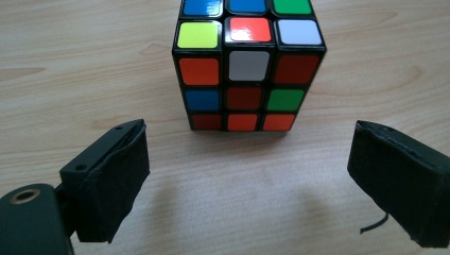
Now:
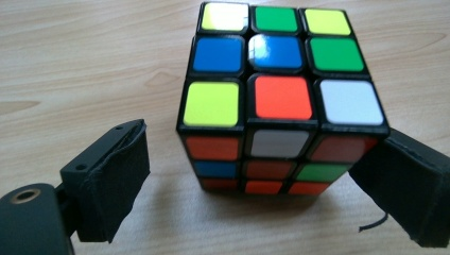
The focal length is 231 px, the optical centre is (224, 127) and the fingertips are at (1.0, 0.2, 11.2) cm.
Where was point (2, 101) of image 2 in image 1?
[10, 68]
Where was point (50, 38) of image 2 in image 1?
[50, 17]
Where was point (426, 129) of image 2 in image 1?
[376, 83]
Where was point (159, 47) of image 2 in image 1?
[151, 23]
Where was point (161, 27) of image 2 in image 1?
[152, 7]
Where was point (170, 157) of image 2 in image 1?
[164, 108]
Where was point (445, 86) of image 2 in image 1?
[393, 52]
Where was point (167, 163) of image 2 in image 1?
[162, 112]
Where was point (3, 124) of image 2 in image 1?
[13, 86]
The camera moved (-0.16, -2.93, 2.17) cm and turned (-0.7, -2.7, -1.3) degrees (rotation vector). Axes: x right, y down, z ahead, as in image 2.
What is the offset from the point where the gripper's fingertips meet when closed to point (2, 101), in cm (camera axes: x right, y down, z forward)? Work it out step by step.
Match in image 1: (10, 68)
Lens distortion: small
Corrected for the turn = (10, 68) rotated by (0.7, 2.7, 1.3) degrees = (30, 63)
Parallax in y = 63 - 101 = -38 px
Pixels from centre = 63 - 127 = -64 px
Depth = (focal length * move down - pixels from centre * move ahead) / parallax = (231 * (-2.93) - (-64) * 2.17) / (-38) = (-676.83 - (-138.88)) / (-38) = -537.95 / (-38) = 14.2 cm
Right of the camera ≈ -13.8 cm
Down from the camera ≈ -1.6 cm
Offset = (right, down, depth) - fingertips = (-13.8, -1.6, 14.2) - (1.0, 0.2, 11.2) = (-14.8, -1.8, 3.0) cm
Would the fingertips close on that exact spot? no
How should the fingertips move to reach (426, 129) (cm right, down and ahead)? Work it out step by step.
Match in image 1: (376, 83)
Lens distortion: small
Corrected for the turn = (376, 83) rotated by (0.7, 2.7, 1.3) degrees = (394, 82)
Parallax in y = 82 - 129 = -47 px
Pixels from centre = 82 - 127 = -45 px
Depth = (focal length * move down - pixels from centre * move ahead) / parallax = (231 * (-2.93) - (-45) * 2.17) / (-47) = (-676.83 - (-97.65)) / (-47) = -579.18 / (-47) = 12.3 cm
Right of the camera = (x - centre x) * depth / focal length = (426 - 224) * 12.3 / 231 = 10.8 cm
Down from the camera = (y - centre y) * depth / focal length = (129 - 127) * 12.3 / 231 = 0.1 cm
Offset = (right, down, depth) - fingertips = (10.8, 0.1, 12.3) - (1.0, 0.2, 11.2) = (9.8, -0.1, 1.1) cm
Would the fingertips close on that exact spot? no
